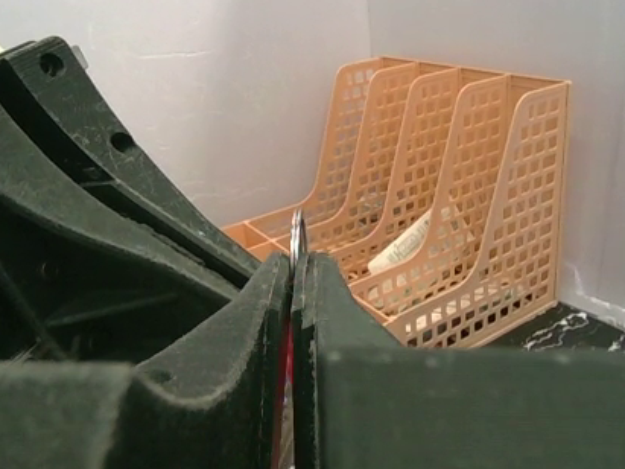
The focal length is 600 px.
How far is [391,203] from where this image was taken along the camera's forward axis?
2.457 feet

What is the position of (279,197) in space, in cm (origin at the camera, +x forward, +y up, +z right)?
(90.4, 5.7, -5.0)

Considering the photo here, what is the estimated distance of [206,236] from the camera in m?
0.180

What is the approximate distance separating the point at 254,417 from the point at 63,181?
119 millimetres

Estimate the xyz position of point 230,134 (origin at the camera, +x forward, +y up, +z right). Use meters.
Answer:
(0.830, 0.139, -0.114)

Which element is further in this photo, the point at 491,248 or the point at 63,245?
the point at 491,248

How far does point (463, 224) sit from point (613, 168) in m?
0.179

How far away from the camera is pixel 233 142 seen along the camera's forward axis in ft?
2.742

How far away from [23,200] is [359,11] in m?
0.807

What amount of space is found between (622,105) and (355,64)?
0.359 meters

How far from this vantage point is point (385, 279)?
0.673 meters

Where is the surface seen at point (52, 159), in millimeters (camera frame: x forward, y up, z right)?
(182, 23, -79)

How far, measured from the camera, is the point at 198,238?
7.04 inches

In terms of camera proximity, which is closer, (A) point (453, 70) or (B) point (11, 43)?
(B) point (11, 43)

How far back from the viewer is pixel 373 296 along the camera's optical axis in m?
0.672

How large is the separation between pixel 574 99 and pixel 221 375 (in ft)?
2.273

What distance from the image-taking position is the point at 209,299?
0.555 feet

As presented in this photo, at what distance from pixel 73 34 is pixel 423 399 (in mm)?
749

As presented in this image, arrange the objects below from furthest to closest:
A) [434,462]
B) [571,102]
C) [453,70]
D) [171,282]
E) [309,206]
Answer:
1. [309,206]
2. [453,70]
3. [571,102]
4. [171,282]
5. [434,462]

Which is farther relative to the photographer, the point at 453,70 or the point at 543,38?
the point at 453,70

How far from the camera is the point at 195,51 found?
767 millimetres

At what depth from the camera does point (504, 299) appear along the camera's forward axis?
67.3 centimetres

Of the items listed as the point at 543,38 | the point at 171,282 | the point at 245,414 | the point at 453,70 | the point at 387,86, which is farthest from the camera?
the point at 387,86
